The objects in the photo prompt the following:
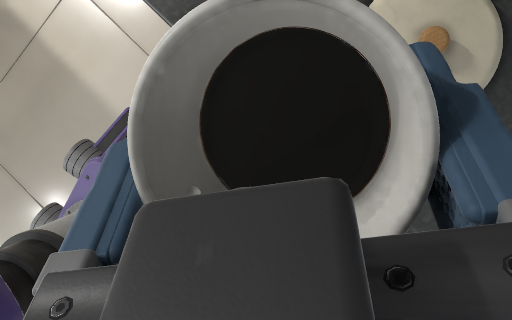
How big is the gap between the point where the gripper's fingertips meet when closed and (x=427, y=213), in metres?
0.25

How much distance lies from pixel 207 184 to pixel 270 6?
68mm

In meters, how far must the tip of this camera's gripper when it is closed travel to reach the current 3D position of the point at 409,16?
0.21

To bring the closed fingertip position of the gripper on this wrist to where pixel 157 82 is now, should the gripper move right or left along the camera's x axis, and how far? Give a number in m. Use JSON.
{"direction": "left", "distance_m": 0.038}

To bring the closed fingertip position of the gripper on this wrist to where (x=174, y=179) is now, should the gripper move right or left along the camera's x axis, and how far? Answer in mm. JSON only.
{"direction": "left", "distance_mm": 37}

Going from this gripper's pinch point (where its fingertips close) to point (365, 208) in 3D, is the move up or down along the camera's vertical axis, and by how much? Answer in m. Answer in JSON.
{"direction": "down", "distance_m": 0.038}

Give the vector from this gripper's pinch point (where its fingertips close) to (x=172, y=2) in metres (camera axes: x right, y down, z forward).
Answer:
(-0.087, -0.119, 0.215)

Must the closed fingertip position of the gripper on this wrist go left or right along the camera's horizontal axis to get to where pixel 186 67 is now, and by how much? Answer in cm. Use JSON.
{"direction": "left", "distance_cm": 3.2}

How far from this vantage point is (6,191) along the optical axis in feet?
4.44

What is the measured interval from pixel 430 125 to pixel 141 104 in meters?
0.07

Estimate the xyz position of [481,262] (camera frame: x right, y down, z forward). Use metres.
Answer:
(0.035, 0.016, 0.065)

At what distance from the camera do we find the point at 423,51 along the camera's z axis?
13.2cm

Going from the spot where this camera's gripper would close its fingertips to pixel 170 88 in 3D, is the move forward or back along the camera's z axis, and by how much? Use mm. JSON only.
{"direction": "back", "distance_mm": 34}

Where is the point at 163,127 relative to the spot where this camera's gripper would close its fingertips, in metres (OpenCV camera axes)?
(-0.040, 0.013, -0.031)

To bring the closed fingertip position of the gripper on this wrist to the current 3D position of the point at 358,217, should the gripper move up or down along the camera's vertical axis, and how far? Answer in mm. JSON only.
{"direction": "down", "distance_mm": 41}

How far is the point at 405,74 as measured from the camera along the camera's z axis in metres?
0.10

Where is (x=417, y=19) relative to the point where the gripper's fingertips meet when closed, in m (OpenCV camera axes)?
(0.111, -0.084, 0.158)

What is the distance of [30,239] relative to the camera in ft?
2.17

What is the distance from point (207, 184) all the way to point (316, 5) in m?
0.07

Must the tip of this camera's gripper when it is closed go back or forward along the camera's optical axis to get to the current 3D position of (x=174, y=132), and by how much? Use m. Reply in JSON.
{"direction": "back", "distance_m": 0.022}
